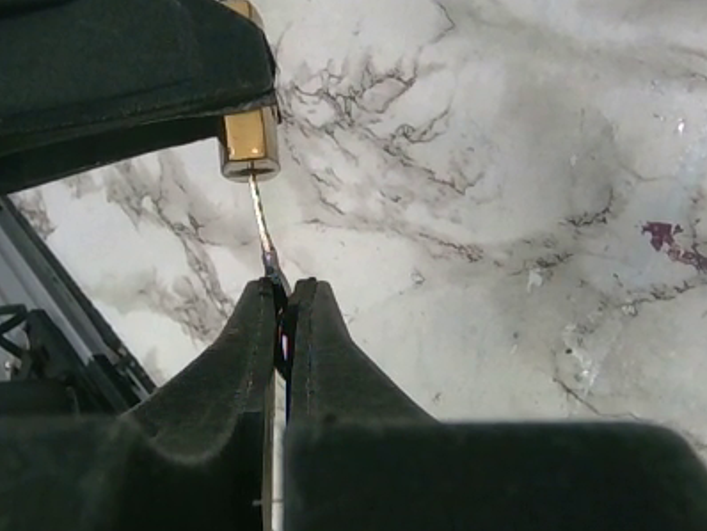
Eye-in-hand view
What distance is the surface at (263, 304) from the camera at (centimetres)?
around 12.5 cm
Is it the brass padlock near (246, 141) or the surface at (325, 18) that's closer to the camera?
the brass padlock near (246, 141)
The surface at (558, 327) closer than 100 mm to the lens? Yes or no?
no
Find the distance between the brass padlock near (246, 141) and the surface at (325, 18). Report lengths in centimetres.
around 22.5 cm
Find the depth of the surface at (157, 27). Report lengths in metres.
around 0.118 m
